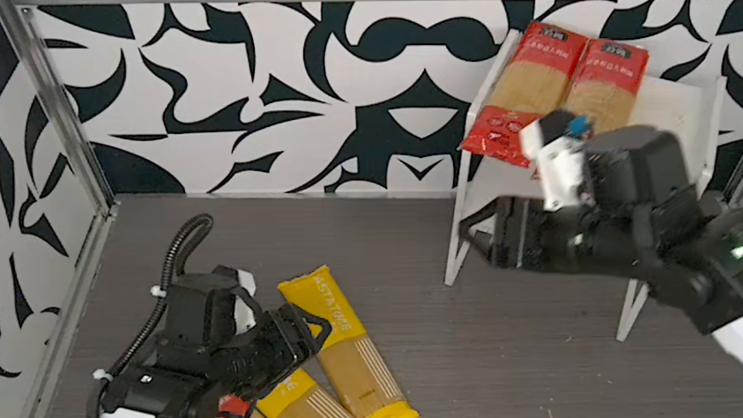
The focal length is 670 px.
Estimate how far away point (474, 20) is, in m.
1.031
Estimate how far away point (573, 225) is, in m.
0.568
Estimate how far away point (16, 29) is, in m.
0.992
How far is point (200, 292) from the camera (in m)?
0.613
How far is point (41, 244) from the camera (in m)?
1.086
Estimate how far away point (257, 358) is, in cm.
70.2
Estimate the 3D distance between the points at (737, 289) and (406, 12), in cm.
72.6
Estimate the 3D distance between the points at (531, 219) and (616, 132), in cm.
10.7
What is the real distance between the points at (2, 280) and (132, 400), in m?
0.545
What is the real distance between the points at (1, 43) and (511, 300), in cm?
87.9
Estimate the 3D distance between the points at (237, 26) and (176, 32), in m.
0.096
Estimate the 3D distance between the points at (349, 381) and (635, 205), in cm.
57.8
